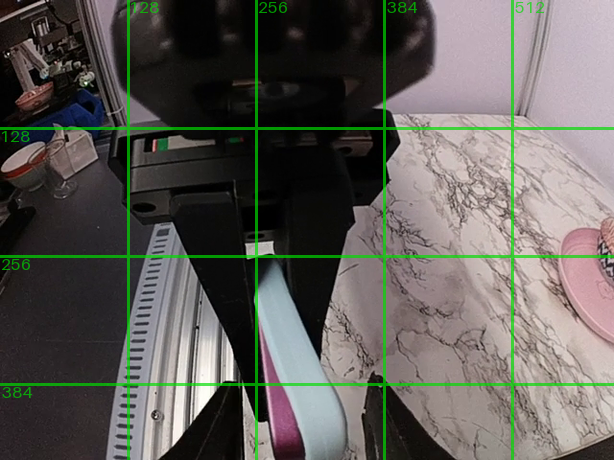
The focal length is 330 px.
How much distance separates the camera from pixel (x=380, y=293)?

0.345 m or so.

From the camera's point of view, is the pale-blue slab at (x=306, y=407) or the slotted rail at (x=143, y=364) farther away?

That would be the slotted rail.

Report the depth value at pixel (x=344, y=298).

Depth: 0.344 m.

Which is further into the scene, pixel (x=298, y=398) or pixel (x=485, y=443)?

Pixel (x=485, y=443) is farther.

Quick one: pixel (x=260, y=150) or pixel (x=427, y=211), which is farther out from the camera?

Pixel (x=427, y=211) is further.

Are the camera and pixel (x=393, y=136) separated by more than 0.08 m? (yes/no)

yes

